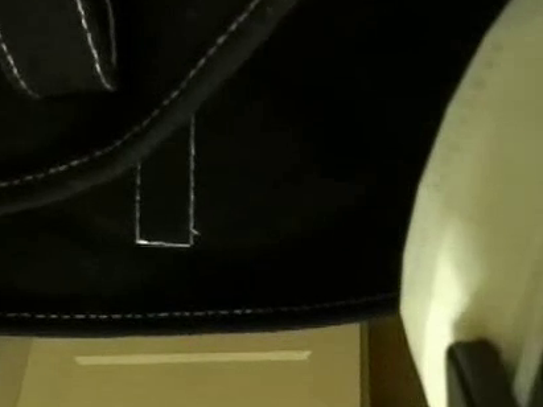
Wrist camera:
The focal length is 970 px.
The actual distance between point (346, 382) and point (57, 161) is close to 66.5 inches.
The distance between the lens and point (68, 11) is 10.9 inches.
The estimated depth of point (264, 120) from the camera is 14.9 inches.
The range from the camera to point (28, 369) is 84.0 inches.
